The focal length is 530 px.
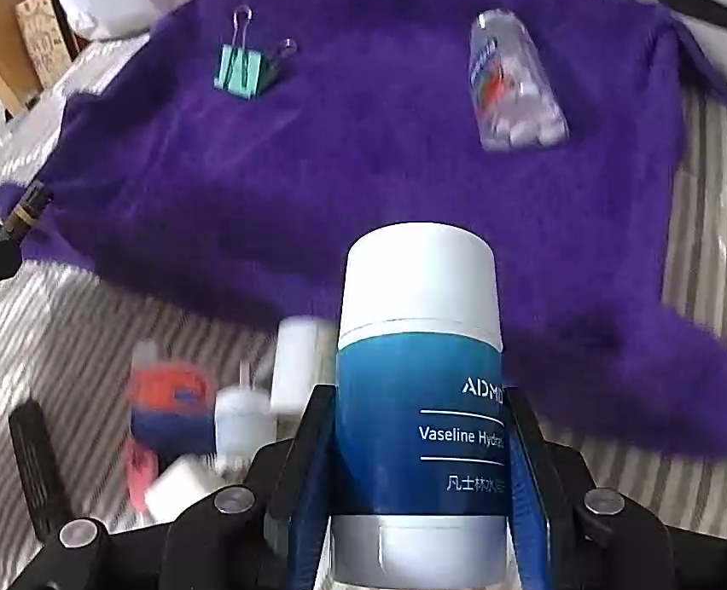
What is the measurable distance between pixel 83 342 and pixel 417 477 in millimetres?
223

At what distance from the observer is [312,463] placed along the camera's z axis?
0.09m

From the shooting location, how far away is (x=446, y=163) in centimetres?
23.2

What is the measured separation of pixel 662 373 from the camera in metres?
0.13

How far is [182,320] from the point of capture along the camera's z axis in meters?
0.23

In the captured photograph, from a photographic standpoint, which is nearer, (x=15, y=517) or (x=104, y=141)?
(x=15, y=517)

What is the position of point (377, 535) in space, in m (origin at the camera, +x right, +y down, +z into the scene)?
(0.002, 0.044, 0.089)

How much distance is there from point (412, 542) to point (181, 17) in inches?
14.85

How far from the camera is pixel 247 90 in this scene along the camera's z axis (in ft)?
0.97

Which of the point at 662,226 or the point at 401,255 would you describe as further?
the point at 662,226

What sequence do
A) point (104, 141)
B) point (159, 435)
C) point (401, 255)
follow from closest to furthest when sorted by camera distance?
point (401, 255) < point (159, 435) < point (104, 141)

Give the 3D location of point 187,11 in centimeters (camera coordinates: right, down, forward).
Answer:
(-13.7, -20.7, 33.4)

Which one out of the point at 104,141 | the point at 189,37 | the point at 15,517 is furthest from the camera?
the point at 189,37

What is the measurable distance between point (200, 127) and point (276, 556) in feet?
0.92

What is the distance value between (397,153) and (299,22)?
14.4 centimetres

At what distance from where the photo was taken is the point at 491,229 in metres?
0.21

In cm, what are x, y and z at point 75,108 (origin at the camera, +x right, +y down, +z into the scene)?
(-19.2, -11.8, 29.2)

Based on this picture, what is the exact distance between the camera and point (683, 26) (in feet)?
0.64

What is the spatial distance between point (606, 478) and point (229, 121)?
0.27 m

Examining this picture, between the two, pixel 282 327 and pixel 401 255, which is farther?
pixel 282 327

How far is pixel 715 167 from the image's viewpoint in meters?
0.20

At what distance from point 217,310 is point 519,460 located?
0.16 metres

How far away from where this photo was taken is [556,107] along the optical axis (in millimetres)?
204
